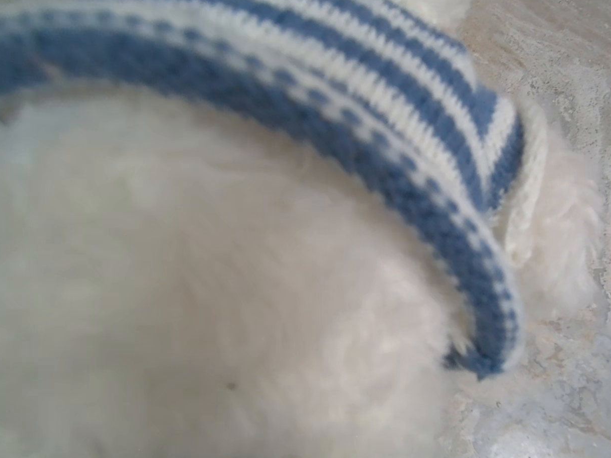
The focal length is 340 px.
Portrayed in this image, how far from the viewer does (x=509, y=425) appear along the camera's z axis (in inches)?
4.42

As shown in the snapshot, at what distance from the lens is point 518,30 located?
0.22 metres

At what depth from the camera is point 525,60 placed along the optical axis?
0.21 meters

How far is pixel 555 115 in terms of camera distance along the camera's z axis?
0.617 feet

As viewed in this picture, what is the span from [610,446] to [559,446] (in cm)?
2.2

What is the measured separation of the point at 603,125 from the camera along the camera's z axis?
185mm

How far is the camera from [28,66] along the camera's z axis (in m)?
0.06

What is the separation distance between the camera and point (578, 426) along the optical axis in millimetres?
111

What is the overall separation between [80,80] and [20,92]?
0.033 ft

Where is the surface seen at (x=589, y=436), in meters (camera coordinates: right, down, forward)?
(0.113, 0.077, 0.109)

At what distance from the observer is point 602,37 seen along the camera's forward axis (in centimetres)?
22.3

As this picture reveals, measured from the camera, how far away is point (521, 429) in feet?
0.37

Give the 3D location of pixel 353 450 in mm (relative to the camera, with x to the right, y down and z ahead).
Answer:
(9, 38, 57)

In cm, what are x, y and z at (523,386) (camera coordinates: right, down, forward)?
(8.9, 6.0, 11.9)
